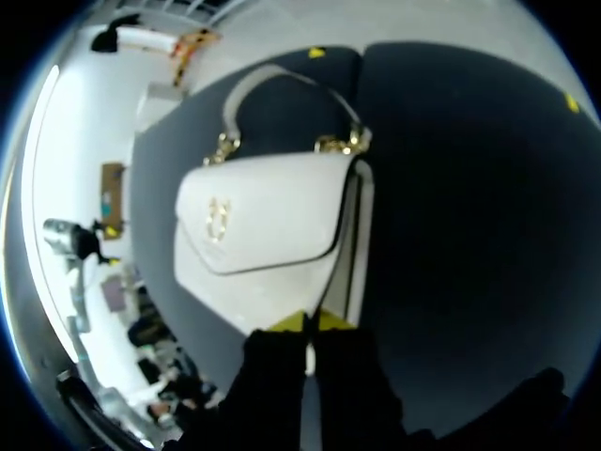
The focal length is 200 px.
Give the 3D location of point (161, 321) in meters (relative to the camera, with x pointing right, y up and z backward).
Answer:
(-2.159, -1.293, -2.129)

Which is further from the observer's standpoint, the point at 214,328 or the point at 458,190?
the point at 214,328

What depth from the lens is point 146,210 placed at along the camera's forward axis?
487 millimetres

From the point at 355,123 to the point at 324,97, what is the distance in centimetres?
4.2

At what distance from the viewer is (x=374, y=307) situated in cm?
14.2

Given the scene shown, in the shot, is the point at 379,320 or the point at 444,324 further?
the point at 379,320

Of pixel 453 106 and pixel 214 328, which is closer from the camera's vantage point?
pixel 453 106

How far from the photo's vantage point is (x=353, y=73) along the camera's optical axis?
125 mm

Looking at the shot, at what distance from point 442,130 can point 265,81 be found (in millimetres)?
186

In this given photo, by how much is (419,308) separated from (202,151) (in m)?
0.32

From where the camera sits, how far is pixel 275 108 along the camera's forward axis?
0.557 ft

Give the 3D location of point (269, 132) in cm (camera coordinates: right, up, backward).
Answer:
(-4.0, 10.0, -17.7)

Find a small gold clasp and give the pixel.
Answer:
(217, 218)

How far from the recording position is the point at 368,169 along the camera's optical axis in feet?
0.42

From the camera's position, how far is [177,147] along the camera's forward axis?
0.30 m

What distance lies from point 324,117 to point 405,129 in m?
0.07

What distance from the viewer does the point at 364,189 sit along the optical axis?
0.413 ft

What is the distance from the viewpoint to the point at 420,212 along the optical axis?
0.12 m
